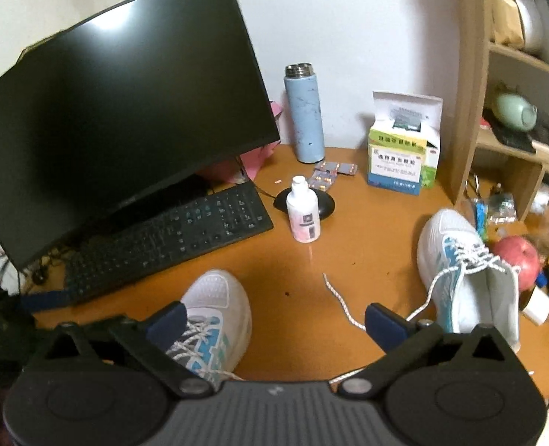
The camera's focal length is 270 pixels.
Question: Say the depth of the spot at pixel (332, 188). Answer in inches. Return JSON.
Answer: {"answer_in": 20.7}

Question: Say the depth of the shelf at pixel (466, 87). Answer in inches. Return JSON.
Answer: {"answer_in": 13.5}

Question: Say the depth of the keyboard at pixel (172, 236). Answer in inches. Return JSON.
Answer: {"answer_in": 18.4}

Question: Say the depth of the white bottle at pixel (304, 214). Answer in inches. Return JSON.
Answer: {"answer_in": 15.5}

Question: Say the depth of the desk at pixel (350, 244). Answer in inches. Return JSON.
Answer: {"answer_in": 16.4}

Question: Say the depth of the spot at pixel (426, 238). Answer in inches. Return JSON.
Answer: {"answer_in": 13.6}

